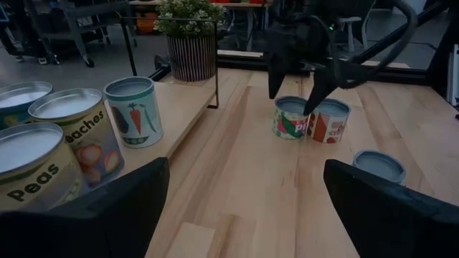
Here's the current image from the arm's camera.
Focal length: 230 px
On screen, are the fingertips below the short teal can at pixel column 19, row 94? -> Yes.
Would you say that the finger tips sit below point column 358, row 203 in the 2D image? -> No.
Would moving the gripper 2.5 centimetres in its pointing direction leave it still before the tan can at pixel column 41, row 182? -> Yes.
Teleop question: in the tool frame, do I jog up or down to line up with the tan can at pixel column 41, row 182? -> Down.
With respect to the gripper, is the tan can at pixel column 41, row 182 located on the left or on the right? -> Left.
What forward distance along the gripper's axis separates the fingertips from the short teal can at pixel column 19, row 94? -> About 156 millimetres.
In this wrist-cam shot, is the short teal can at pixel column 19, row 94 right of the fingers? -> No.
